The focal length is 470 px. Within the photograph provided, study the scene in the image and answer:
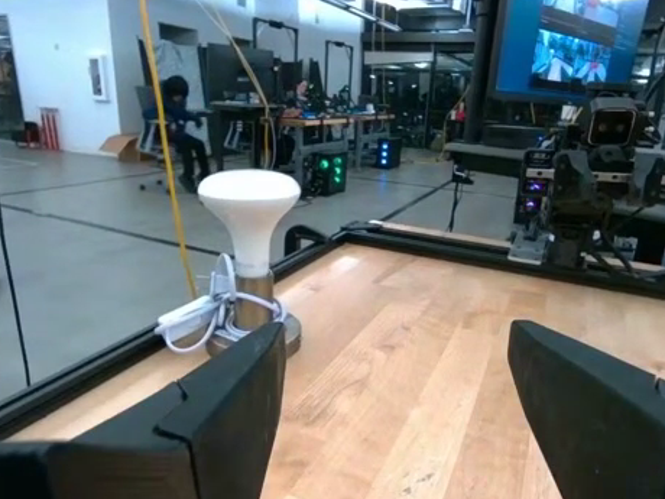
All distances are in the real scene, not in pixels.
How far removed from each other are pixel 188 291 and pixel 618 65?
2.291 m

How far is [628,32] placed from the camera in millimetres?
1184

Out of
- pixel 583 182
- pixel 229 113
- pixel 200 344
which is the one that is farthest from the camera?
pixel 229 113

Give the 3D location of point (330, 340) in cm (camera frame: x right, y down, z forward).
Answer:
(-0.2, 9.9, 50.7)

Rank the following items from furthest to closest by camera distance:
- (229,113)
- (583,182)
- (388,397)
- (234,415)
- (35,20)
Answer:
(35,20) → (229,113) → (583,182) → (388,397) → (234,415)

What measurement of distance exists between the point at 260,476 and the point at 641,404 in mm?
66

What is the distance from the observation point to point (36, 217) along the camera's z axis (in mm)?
4000

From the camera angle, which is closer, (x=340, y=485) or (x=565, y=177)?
(x=340, y=485)

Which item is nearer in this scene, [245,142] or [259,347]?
[259,347]

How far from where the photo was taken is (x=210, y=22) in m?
5.672

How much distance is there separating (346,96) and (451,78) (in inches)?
51.63

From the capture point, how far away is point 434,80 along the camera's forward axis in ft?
18.383

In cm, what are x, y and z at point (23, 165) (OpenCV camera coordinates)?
(-356.6, -96.8, 553.5)

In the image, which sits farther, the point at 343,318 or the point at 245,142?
the point at 245,142

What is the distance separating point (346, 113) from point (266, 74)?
1141 millimetres

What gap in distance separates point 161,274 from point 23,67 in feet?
15.423

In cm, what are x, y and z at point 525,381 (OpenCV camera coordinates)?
(4.0, 2.8, 9.6)

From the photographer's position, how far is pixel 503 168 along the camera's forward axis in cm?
116.2

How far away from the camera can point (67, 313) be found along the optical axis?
93.47 inches

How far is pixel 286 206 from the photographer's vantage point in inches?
17.03

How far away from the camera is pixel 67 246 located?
10.857 ft

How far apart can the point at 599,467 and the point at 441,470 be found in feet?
0.940

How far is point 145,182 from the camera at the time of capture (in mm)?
5195
